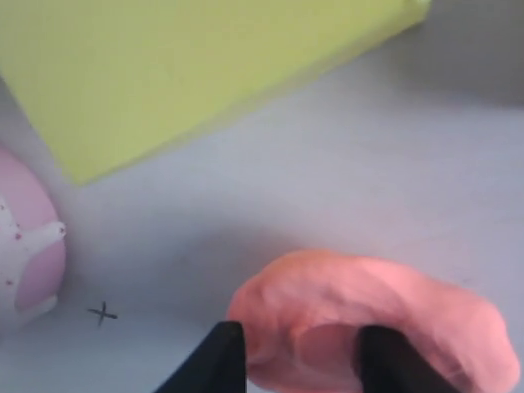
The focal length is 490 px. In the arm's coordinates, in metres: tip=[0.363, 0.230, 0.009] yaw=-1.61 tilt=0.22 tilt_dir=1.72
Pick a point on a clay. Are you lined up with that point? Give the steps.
Clay: pixel (382, 301)
Spot straight below the gripper: (307, 359)
Gap right in the picture ≈ 0.016 m
Gap up in the picture ≈ 0.018 m
Picture right, in the arm's axes = (cos(yaw), sin(yaw)) = (cos(-1.61), sin(-1.61)) = (-0.039, -0.999)
Picture up, in the arm's axes = (-sin(yaw), cos(yaw)) = (0.999, -0.039)
Move = gap right × picture right + gap up × picture up = 0.016 × (-0.039, -0.999) + 0.018 × (0.999, -0.039) = (0.017, -0.017) m
Goal = tip + move = (0.363, 0.230) + (0.017, -0.017) = (0.380, 0.213) m
Length of the move = √(0.017² + (-0.017)²) = 0.024 m
Lined up (within 0.02 m)? 0.024 ≥ 0.02, so no
